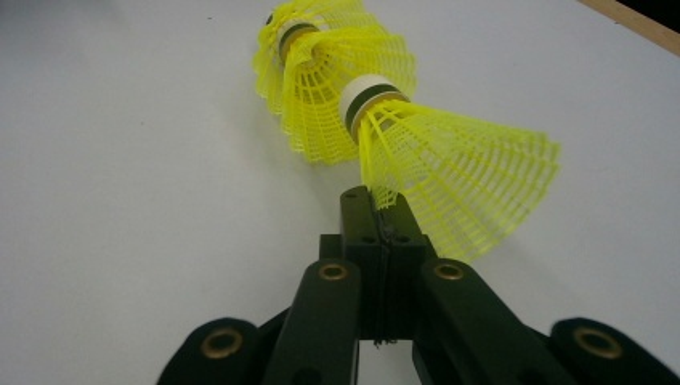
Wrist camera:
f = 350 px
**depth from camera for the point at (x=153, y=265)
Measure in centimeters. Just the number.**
13.2

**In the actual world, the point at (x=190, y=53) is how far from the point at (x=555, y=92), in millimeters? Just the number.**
230

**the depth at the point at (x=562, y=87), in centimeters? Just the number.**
22.6

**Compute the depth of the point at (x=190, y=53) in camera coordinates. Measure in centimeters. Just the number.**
21.0

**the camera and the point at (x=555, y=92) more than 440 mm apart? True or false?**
False

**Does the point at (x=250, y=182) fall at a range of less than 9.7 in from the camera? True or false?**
True

